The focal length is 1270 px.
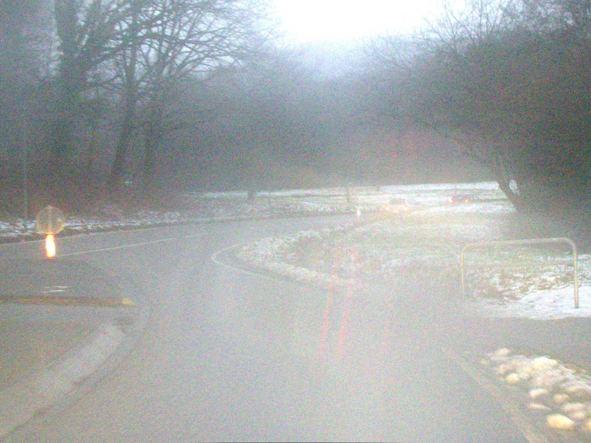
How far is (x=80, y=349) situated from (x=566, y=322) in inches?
295

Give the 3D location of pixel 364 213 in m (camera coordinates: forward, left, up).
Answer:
(69.45, -3.79, 0.45)

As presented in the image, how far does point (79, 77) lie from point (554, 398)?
66569mm

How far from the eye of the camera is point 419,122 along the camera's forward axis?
47582mm

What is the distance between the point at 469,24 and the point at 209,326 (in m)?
33.5

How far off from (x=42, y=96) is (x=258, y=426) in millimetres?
66386

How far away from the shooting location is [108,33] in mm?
74160

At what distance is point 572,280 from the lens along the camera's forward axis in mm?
22700

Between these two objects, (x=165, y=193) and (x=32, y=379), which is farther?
(x=165, y=193)

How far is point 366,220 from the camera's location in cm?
6941

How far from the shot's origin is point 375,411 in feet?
31.6

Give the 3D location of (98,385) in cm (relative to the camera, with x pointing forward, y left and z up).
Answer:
(1049, 163, -135)

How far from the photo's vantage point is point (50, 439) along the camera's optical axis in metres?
8.08

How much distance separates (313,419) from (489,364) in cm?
389

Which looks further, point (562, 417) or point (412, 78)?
point (412, 78)

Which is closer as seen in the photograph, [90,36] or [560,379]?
[560,379]

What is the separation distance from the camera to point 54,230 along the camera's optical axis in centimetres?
2795

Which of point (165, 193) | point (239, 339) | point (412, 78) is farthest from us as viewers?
point (165, 193)

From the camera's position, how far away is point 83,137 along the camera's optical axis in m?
75.2

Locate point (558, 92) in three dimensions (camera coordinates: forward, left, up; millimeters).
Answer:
(41716, -8678, 4234)

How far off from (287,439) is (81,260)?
66.9 feet

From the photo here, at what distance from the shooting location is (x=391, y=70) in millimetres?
47717

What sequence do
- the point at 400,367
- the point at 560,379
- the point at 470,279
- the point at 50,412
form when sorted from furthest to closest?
the point at 470,279 → the point at 400,367 → the point at 560,379 → the point at 50,412
